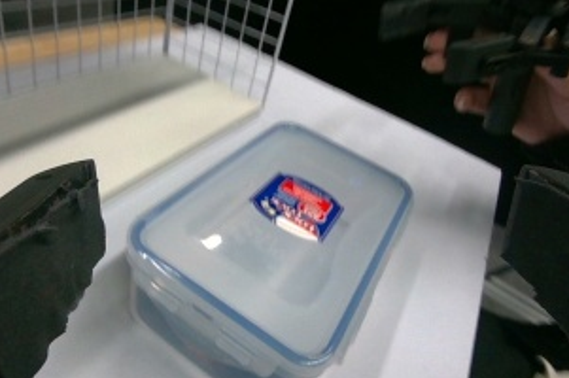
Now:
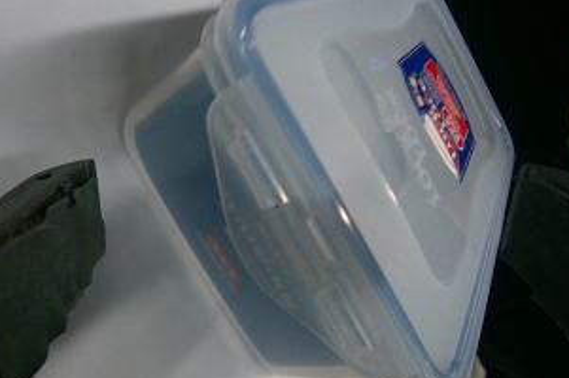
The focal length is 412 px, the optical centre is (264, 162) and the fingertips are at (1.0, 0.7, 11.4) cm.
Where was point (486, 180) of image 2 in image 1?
[361, 228]
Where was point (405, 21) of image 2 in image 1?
[262, 168]
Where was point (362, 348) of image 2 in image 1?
[254, 361]
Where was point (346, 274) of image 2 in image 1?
[221, 324]
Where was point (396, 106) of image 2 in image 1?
[247, 226]
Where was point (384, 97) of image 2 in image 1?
[236, 225]
